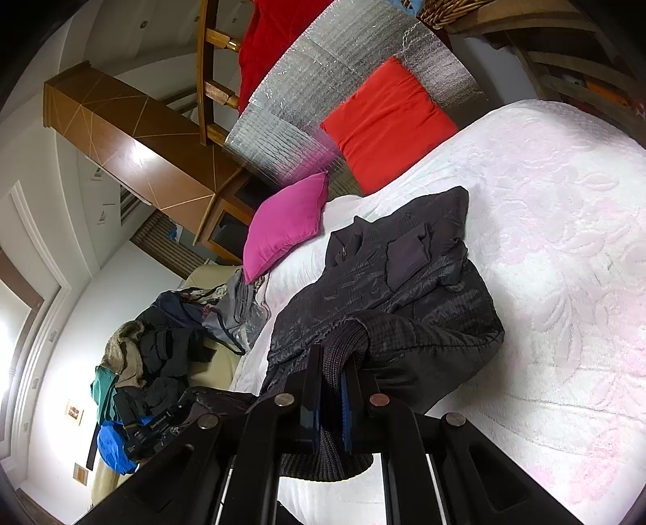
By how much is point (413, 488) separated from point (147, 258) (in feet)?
15.942

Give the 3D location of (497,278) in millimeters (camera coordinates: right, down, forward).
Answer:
(205, -9, 251)

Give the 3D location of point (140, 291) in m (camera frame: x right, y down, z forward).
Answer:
(-3.189, 0.108, 3.355)

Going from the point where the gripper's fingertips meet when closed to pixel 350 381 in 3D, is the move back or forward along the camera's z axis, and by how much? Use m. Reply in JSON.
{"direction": "back", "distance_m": 0.038}

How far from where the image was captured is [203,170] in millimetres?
965

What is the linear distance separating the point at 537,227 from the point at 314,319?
0.401m

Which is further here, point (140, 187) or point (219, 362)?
point (140, 187)

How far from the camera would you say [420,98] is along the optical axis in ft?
1.823

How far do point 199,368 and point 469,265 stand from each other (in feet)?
3.064

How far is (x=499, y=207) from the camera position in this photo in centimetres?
29.0

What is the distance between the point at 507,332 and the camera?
210mm

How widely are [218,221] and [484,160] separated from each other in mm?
1106

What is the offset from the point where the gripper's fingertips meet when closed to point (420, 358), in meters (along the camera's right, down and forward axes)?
(0.053, 0.006, 0.004)

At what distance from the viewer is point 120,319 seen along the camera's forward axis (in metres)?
2.956

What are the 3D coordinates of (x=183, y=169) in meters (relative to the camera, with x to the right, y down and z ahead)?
(-0.653, -0.525, 0.896)

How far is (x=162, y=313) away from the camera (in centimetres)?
90.6

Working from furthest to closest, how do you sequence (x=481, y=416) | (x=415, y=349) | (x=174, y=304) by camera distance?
(x=174, y=304) → (x=481, y=416) → (x=415, y=349)

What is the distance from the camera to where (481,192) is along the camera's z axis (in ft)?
1.103

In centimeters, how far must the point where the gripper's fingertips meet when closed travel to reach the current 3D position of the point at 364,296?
26.3

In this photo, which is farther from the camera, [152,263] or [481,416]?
[152,263]

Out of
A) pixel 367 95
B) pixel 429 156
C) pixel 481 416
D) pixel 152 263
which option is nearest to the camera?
pixel 481 416

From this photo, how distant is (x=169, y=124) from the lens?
89.3cm

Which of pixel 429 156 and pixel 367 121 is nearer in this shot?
pixel 429 156

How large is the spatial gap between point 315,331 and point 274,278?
1.568 feet

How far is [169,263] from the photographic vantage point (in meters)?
3.837

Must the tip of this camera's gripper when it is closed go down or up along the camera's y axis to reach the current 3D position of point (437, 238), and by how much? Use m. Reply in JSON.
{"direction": "up", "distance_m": 0.099}

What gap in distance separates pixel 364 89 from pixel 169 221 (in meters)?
4.607
